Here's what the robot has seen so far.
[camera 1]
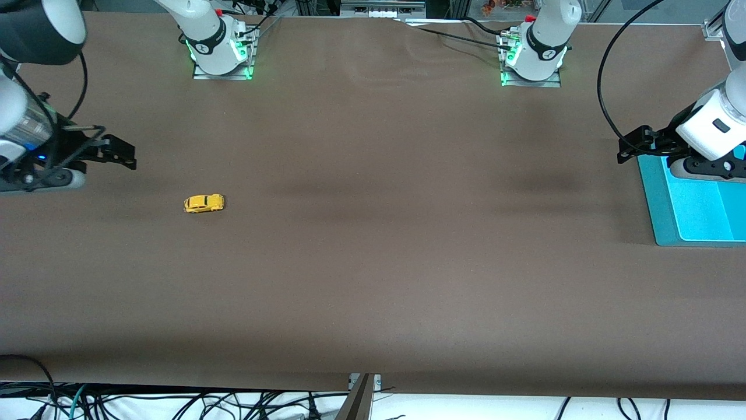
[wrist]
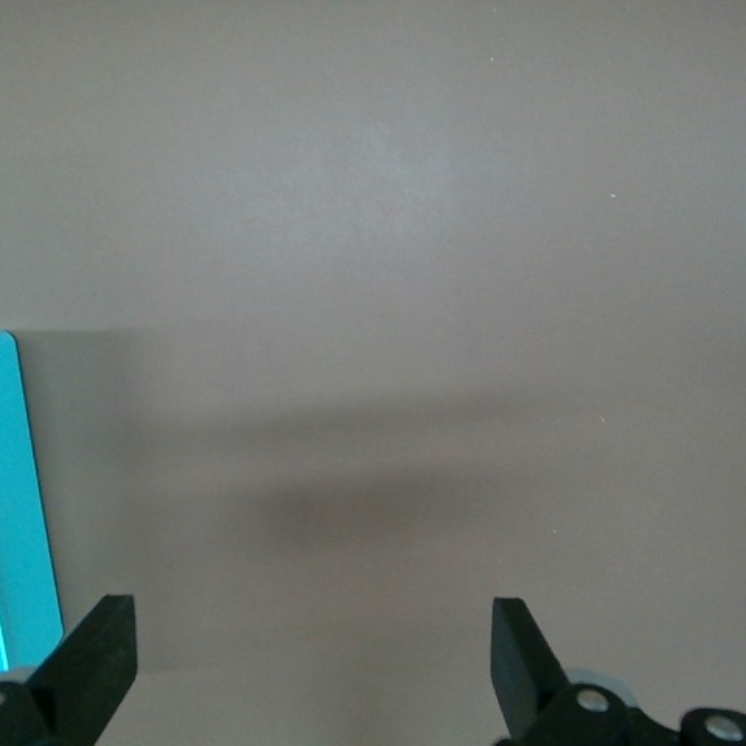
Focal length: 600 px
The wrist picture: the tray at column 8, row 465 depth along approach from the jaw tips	0.335 meters
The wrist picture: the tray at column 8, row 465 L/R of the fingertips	left
